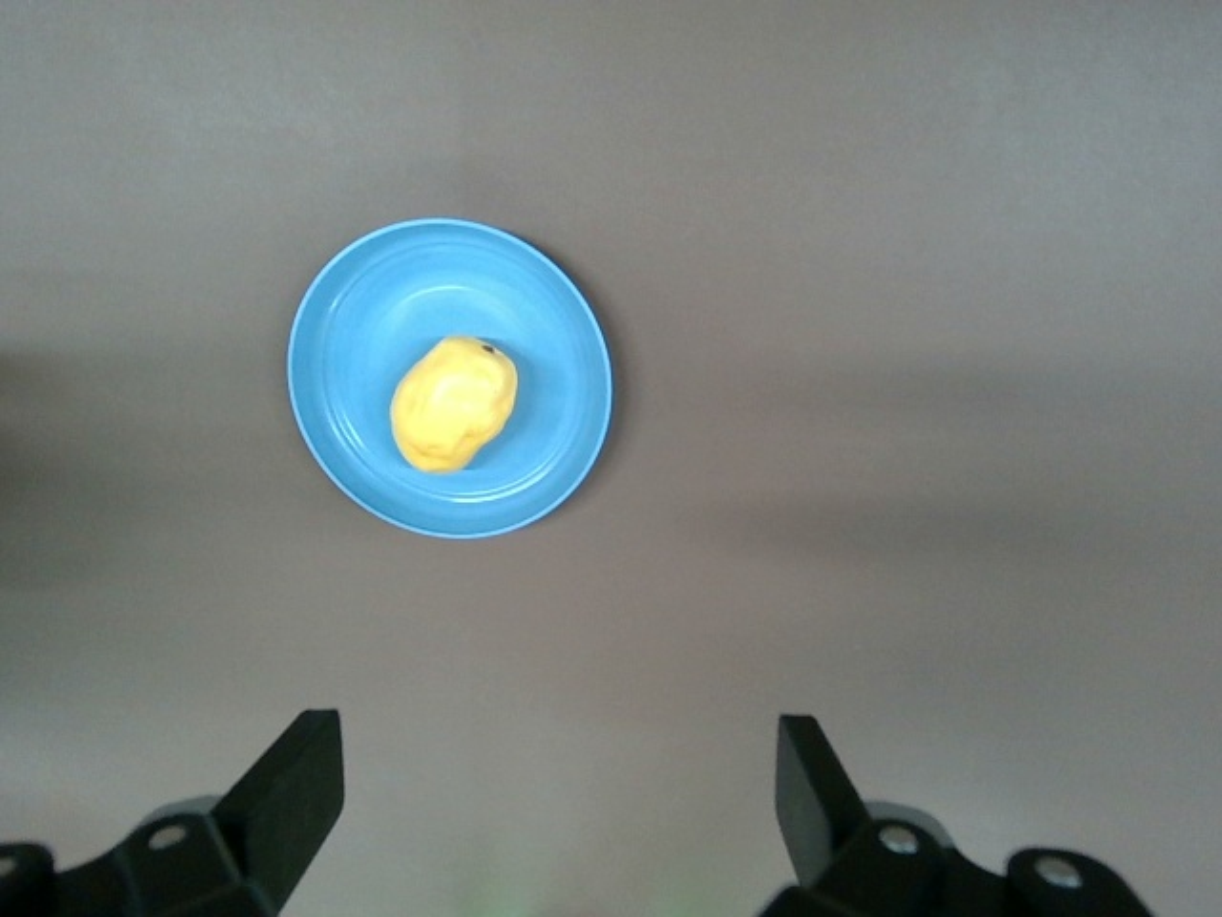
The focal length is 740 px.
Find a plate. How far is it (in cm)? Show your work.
Location: (422, 281)
Opposite edges: (289, 378), (611, 378)
Apparent size = 611 − 289 = 322 px
True size ≈ 20.1 cm
Distance = focal length × true size / apparent size = 740 × 20.1 / 322 = 46.2 cm
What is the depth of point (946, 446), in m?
0.478
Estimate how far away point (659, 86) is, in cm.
42.1
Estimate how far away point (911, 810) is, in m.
0.562
